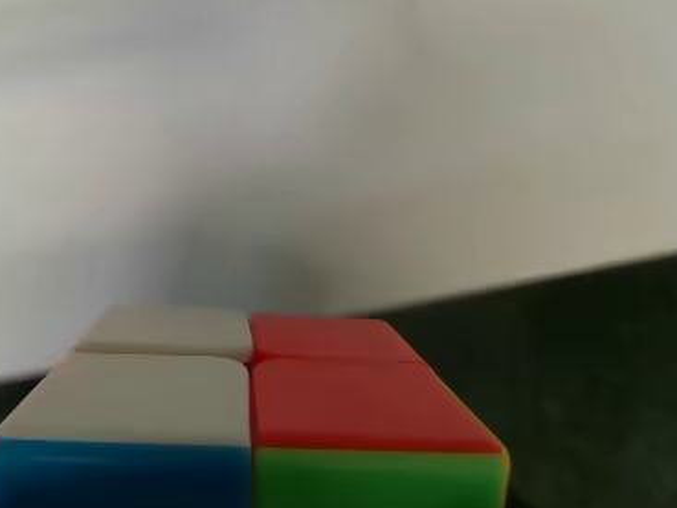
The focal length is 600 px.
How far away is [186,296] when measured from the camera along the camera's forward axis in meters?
0.146

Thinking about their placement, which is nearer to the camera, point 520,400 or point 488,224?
point 488,224

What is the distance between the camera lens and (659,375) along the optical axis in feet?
0.864

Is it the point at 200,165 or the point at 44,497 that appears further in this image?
the point at 200,165

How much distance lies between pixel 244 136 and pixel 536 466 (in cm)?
17.6

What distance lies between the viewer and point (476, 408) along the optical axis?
0.245m

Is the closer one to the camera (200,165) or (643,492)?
(200,165)

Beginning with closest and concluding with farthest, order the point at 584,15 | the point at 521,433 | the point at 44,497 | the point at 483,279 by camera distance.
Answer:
the point at 44,497, the point at 483,279, the point at 584,15, the point at 521,433

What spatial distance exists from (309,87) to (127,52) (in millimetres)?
50

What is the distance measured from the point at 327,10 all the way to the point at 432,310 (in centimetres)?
12.8

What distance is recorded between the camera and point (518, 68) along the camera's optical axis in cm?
17.5

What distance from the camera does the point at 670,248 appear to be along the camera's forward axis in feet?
0.572

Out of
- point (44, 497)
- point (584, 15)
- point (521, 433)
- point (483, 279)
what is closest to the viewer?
point (44, 497)

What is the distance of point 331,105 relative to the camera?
16.2 cm

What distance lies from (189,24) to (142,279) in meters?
0.070

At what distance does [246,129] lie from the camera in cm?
15.6

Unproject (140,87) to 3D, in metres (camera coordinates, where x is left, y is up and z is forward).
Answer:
(0.052, 0.044, 0.152)

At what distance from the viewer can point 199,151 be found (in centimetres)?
15.3

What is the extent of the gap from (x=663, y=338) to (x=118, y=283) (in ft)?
0.734

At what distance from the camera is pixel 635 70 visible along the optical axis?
182mm

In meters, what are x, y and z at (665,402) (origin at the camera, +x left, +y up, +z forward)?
(-0.128, -0.059, 0.262)

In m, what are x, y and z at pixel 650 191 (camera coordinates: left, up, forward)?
(-0.083, 0.017, 0.176)
